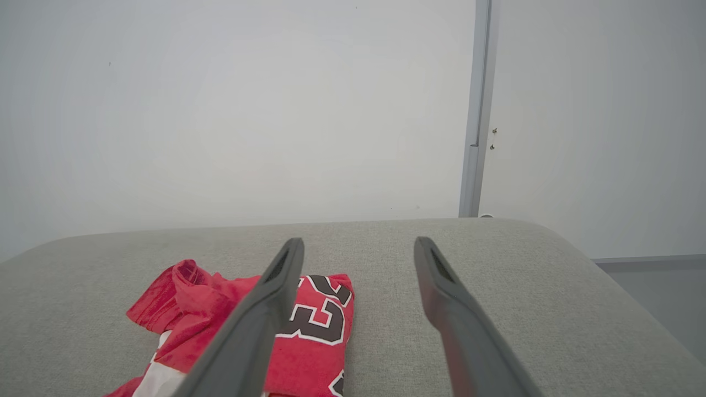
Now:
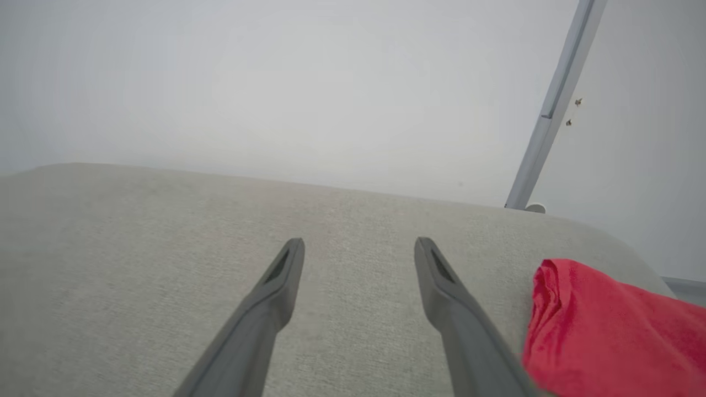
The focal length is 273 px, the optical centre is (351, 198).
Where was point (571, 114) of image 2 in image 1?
[492, 140]
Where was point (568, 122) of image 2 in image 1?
[491, 147]
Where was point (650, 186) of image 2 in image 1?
[571, 186]
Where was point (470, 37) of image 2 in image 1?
[403, 96]
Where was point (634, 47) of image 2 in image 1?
[524, 86]
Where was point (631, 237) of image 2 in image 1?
[571, 231]
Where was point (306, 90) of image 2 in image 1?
[284, 150]
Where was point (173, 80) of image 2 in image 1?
[169, 155]
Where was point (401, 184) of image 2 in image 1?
[373, 216]
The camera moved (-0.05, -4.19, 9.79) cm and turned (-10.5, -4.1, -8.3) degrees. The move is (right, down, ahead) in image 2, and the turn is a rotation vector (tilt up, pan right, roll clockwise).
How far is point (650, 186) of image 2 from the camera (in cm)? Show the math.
Match in image 1: (571, 186)
Lens distortion: too large to triangulate
Depth by eye ≈ 54.6 cm
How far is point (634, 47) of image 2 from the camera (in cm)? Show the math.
Match in image 1: (524, 86)
Lens distortion: too large to triangulate
Depth by eye ≈ 42.7 cm
